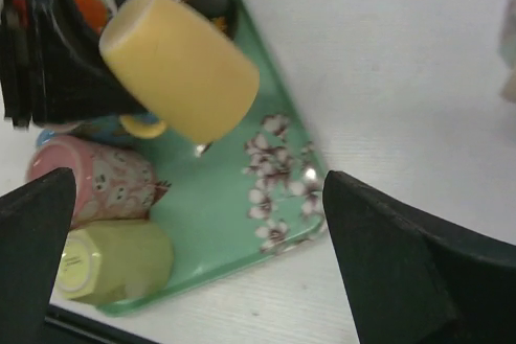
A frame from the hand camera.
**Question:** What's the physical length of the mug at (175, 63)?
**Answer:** 11.8 centimeters

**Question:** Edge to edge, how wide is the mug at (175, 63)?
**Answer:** 7.7 centimeters

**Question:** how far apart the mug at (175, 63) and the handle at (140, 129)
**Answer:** 8.1 centimeters

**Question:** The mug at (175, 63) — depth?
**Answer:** 28.1 centimeters

